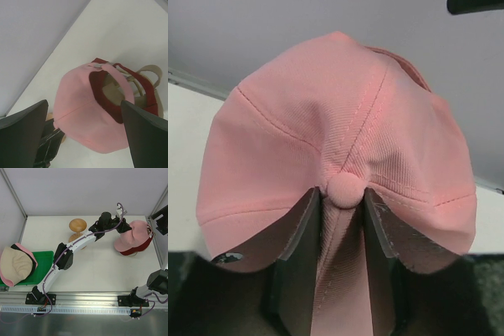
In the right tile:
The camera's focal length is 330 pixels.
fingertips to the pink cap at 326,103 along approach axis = 3.2 cm.
